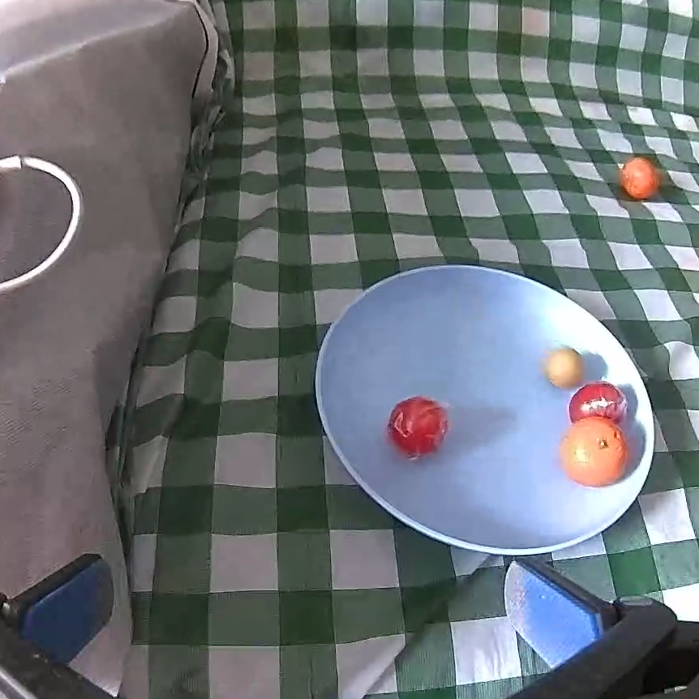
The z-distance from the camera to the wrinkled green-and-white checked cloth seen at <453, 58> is 546 millimeters.
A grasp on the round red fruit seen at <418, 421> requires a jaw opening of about 30 millimeters.
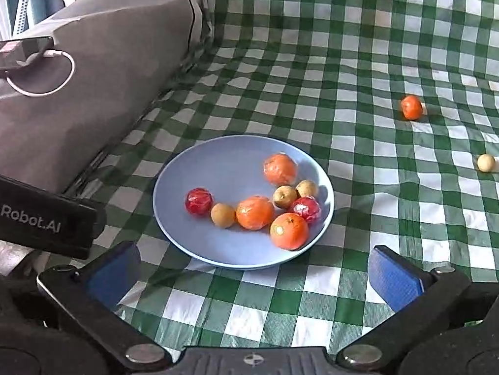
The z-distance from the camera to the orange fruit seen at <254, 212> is 364 millimeters.
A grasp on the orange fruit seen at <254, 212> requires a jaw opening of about 38 millimeters.
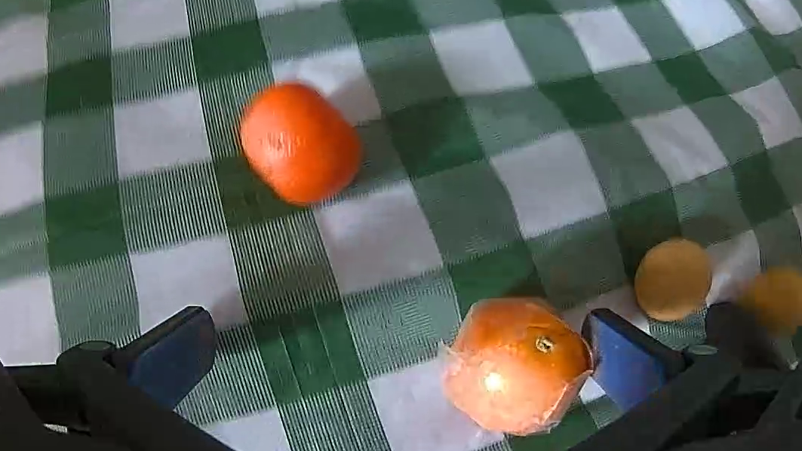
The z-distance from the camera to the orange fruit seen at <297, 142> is 150 millimeters.
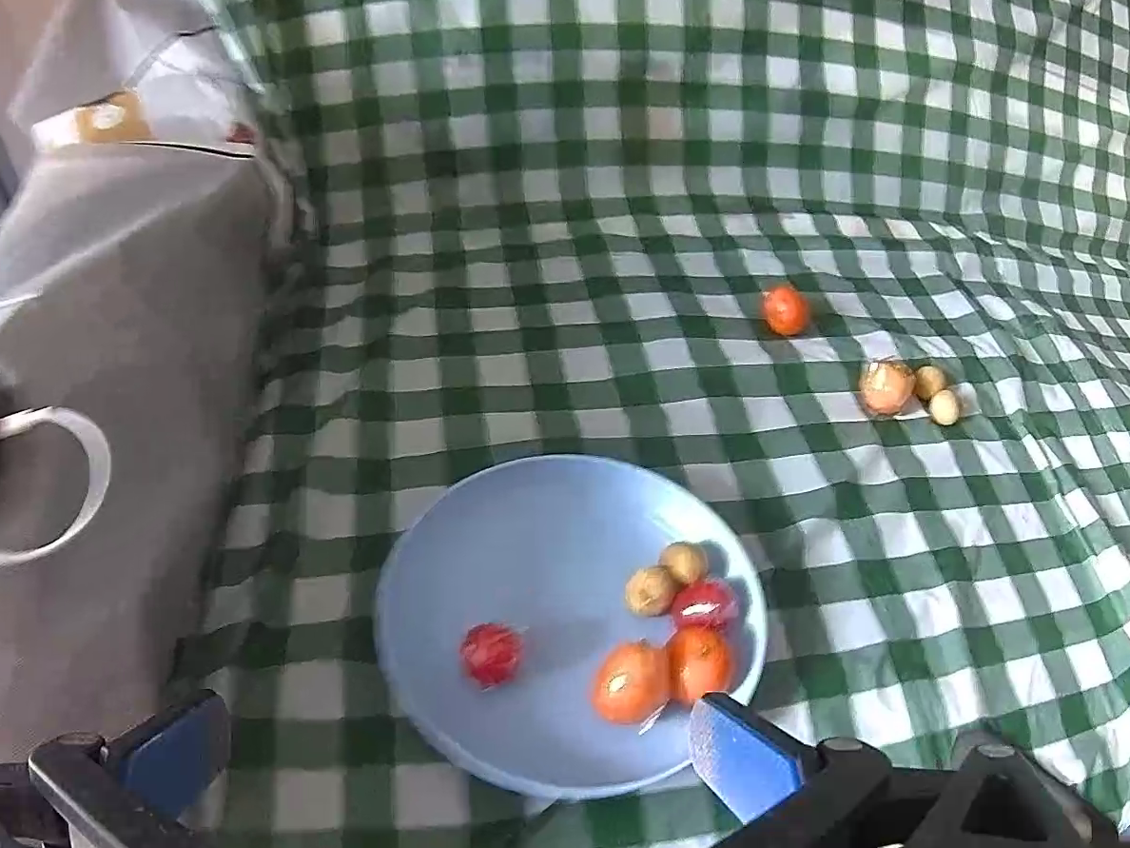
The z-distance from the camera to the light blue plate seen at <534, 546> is 385 millimeters.
